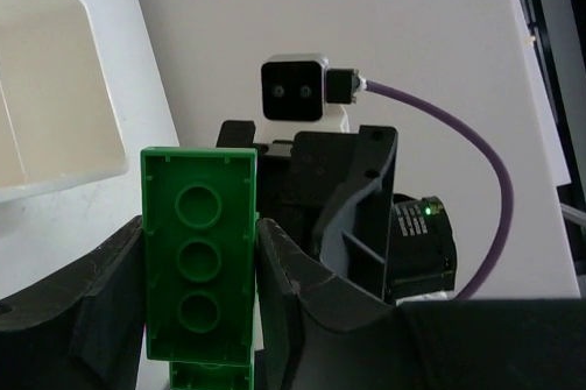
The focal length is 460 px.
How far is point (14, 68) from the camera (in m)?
0.357
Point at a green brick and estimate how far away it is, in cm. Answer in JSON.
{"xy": [198, 191], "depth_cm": 13.0}
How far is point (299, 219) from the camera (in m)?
0.255
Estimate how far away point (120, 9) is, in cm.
64.9
